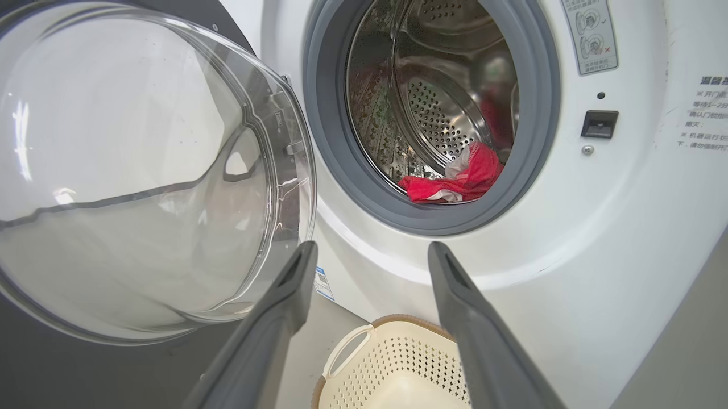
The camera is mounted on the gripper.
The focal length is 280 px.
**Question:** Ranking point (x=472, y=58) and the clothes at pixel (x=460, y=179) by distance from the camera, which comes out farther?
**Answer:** point (x=472, y=58)

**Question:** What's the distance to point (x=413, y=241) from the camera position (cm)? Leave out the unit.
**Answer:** 45

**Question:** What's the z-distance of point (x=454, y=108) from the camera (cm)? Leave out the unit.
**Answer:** 67

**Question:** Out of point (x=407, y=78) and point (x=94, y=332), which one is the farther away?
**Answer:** point (x=407, y=78)

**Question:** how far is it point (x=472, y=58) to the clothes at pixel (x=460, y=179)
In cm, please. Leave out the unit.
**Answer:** 31

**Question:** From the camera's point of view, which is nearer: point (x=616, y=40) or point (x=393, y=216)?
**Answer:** point (x=616, y=40)

